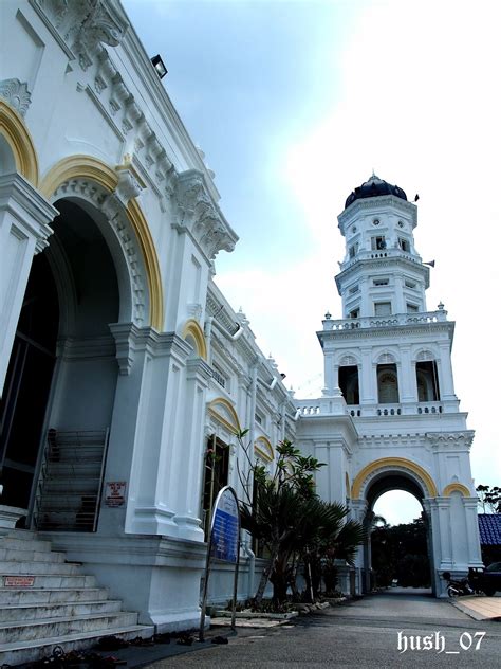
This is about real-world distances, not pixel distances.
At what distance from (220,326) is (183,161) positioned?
4.77 meters

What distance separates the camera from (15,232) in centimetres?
520

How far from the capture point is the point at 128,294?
311 inches

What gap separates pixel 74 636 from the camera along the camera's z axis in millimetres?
5059

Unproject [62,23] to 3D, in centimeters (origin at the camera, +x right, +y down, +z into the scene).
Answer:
(-196, -325, 613)

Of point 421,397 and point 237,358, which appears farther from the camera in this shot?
point 421,397

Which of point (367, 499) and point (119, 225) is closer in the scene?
point (119, 225)

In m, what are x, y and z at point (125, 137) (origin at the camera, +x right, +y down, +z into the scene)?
(-1.61, -2.53, 7.53)

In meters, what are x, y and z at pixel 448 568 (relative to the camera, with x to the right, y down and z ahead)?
(7.37, 8.71, 21.78)

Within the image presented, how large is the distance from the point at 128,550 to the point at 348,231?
88.0 ft

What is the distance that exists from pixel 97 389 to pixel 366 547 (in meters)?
20.2

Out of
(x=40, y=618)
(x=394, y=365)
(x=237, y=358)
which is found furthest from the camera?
(x=394, y=365)

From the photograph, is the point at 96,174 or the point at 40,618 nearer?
the point at 40,618

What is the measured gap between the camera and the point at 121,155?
745cm

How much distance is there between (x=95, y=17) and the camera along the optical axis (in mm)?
6340

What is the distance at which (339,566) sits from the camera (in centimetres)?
1934

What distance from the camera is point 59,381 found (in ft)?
27.5

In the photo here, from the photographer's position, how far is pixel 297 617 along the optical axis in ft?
34.6

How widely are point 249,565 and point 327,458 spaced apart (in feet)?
26.1

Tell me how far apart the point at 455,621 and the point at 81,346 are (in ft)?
26.0

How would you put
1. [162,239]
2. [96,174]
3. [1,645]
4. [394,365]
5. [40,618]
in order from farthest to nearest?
[394,365] → [162,239] → [96,174] → [40,618] → [1,645]

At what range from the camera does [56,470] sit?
26.0ft

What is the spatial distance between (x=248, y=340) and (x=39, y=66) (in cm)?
1007
